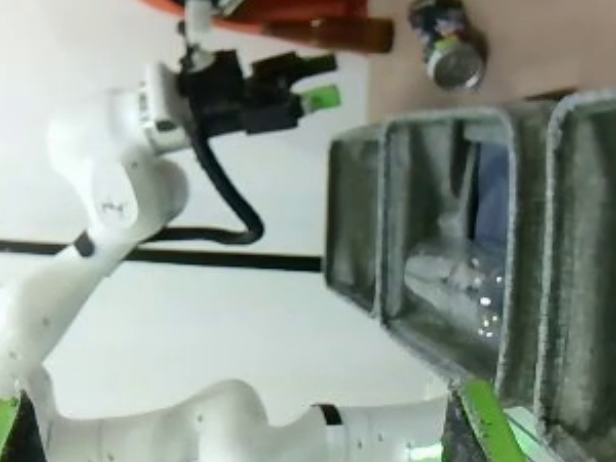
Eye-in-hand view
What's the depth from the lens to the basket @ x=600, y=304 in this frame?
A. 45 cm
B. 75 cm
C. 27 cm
A
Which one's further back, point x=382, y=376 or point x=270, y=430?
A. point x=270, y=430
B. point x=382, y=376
B
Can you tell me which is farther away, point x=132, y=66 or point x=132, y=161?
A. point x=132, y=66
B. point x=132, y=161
A
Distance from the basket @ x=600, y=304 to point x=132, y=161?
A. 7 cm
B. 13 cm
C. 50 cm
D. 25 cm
C
